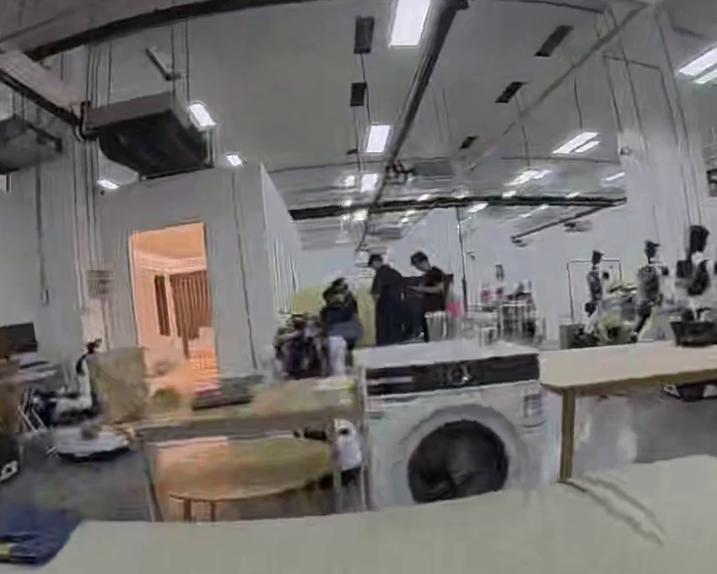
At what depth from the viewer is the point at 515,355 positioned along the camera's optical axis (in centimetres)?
147.6

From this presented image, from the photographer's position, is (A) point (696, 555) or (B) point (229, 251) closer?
(A) point (696, 555)

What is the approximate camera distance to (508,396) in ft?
4.78

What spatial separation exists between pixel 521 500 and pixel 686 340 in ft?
5.24

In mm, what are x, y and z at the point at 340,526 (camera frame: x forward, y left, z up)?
(949, 35, -515)

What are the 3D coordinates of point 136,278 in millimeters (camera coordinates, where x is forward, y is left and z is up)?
(6240, 3067, 208)

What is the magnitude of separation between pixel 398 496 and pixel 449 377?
418 millimetres

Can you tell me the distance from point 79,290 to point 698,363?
6.19 meters

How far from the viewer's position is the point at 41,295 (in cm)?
531.6

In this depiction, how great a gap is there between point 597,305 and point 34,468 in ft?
22.63

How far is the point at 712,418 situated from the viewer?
10.026 feet

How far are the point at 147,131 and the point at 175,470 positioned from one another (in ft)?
14.62

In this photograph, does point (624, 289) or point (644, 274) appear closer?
point (644, 274)

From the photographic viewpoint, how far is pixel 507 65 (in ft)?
26.30

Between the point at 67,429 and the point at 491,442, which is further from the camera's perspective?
the point at 67,429

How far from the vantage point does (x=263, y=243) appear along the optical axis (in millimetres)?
6426

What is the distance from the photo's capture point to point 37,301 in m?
5.33

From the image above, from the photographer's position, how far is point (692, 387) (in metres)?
3.53

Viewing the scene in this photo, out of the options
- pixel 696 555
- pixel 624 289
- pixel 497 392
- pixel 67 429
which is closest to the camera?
pixel 696 555

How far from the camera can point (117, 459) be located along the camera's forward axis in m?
3.38

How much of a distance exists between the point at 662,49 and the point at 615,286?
3.70 metres

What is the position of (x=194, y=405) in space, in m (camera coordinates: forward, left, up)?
(1.602, 0.585, -0.410)

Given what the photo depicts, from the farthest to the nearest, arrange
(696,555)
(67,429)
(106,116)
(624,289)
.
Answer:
(624,289), (106,116), (67,429), (696,555)
